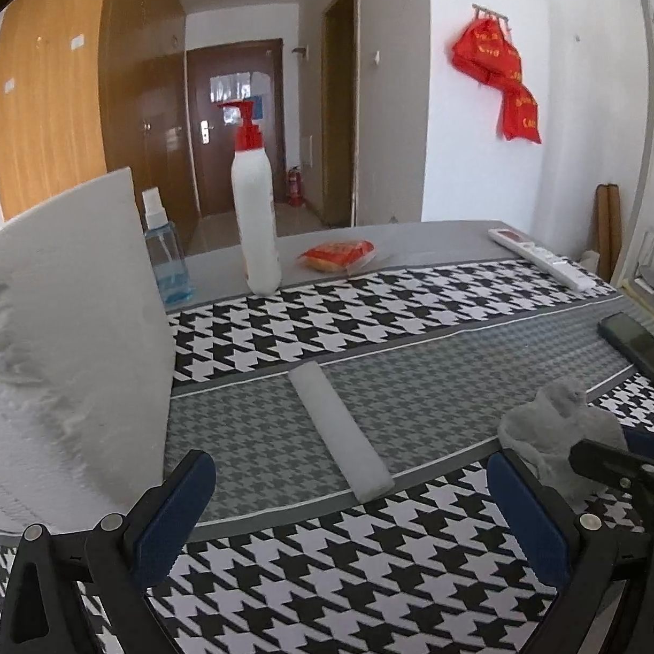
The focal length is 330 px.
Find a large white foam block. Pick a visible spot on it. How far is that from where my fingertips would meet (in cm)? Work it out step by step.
Where the fingertips would meet: pixel (349, 441), depth ≈ 13.1 cm
Large white foam block: pixel (361, 464), depth ≈ 16.6 cm
Forward = object depth − fingertip depth = 16.6 − 13.1 = 3.5 cm
Right of the fingertips ≈ 0.6 cm
Down from the fingertips ≈ 2.3 cm
Total distance = √(forward² + right² + down²) = √(3.5² + 0.6² + 2.3²) = 4.2 cm
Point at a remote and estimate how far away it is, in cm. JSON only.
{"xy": [512, 240], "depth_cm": 41.6}
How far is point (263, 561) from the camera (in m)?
0.128
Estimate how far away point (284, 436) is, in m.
0.186
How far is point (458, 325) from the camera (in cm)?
27.1
